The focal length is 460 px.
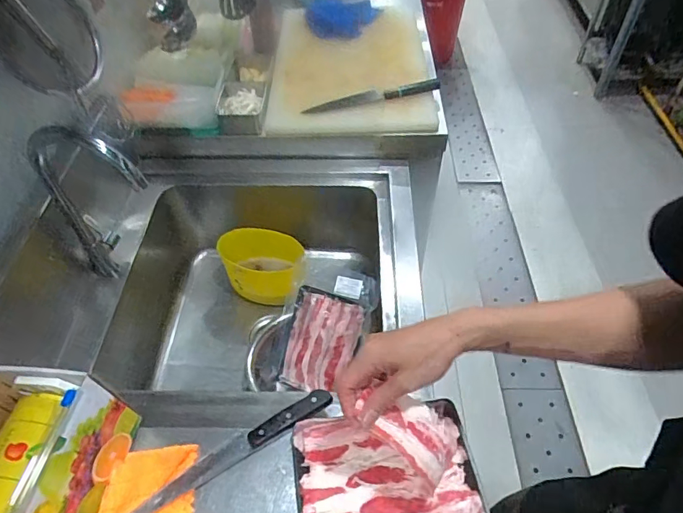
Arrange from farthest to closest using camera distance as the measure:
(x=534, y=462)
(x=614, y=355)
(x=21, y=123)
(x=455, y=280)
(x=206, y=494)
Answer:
(x=455, y=280), (x=534, y=462), (x=21, y=123), (x=206, y=494), (x=614, y=355)

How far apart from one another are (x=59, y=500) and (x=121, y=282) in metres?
0.50

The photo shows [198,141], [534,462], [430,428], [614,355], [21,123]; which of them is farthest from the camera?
[534,462]

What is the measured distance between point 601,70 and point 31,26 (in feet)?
8.06

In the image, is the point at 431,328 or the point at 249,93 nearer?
the point at 431,328

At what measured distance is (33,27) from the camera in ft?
2.44

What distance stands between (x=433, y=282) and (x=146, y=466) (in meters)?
1.35

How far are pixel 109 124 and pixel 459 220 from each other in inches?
54.59

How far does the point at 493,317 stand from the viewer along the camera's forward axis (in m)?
0.46

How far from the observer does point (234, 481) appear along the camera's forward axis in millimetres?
594

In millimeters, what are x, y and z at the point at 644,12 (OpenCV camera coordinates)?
(1372, -1100, 2077)

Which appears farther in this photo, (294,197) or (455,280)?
(455,280)

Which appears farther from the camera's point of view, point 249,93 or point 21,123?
point 249,93

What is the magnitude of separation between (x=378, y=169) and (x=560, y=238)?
4.681ft

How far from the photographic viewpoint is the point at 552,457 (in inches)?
52.63

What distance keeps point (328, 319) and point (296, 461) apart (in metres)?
0.39

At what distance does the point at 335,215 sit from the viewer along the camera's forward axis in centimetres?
112.7

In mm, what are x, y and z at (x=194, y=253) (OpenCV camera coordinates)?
(-394, -9, 1233)

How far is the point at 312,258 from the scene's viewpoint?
1.23 m

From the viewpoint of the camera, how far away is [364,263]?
3.933 feet

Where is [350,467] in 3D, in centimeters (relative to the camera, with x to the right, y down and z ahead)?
(1.1, 26.7, 58.2)

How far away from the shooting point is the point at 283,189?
106.7 centimetres

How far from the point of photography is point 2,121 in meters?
0.72
